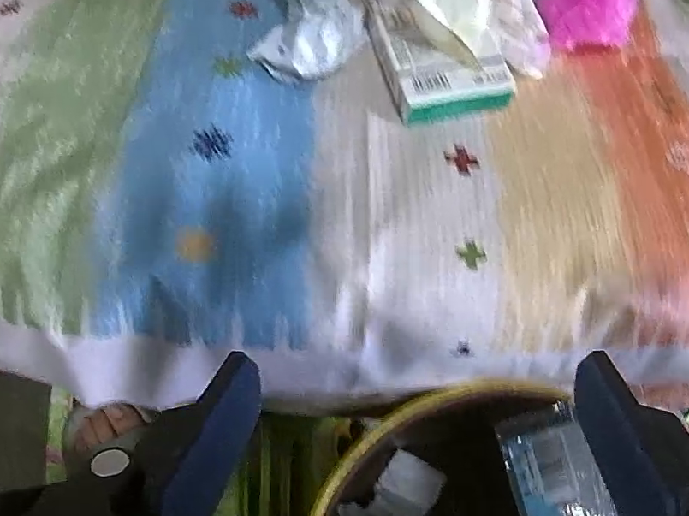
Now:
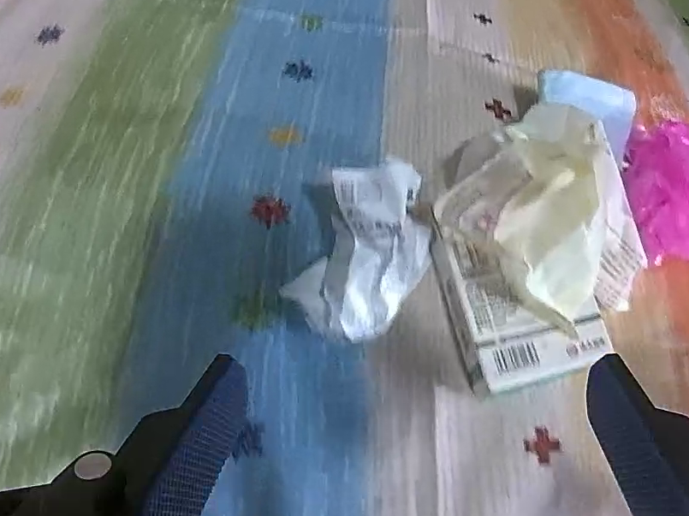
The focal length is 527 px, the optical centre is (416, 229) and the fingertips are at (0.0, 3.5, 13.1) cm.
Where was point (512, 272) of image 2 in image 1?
[424, 23]
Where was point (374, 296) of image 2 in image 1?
[318, 43]
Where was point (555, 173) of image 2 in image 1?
out of view
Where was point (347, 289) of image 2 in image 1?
[297, 39]
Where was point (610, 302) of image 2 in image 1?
[520, 65]
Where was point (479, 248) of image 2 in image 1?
[401, 13]
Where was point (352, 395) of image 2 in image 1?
[302, 118]
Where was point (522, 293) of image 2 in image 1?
[433, 38]
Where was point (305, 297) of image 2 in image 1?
[268, 54]
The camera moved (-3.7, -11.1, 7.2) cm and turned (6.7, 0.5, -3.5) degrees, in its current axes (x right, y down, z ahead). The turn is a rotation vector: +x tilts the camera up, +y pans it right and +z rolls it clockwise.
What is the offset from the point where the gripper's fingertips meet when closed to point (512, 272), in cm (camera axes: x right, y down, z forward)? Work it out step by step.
Same point in image 1: (424, 23)
Lens distortion: too large to triangulate
Depth by eye ≈ 22.1 cm
Right of the camera = (x − centre x) × depth / focal length = (512 − 416) × 22.1 / 527 = 4.0 cm
Down from the camera = (y − centre y) × depth / focal length = (272 − 229) × 22.1 / 527 = 1.8 cm
Offset = (right, down, depth) − fingertips = (4.0, 1.8, 22.1) − (0.0, 3.5, 13.1) = (4.0, -1.7, 9.0) cm
Between the fingers? no
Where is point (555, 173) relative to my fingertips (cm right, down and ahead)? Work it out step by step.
Same point in image 1: out of view, so can't triangulate
Depth by eye ≈ 22.2 cm
Right of the camera ≈ 6.0 cm
Down from the camera ≈ -2.5 cm
Offset = (right, down, depth) − fingertips = (6.0, -2.5, 22.2) − (0.0, 3.5, 13.1) = (6.0, -6.0, 9.1) cm
Between the fingers? no
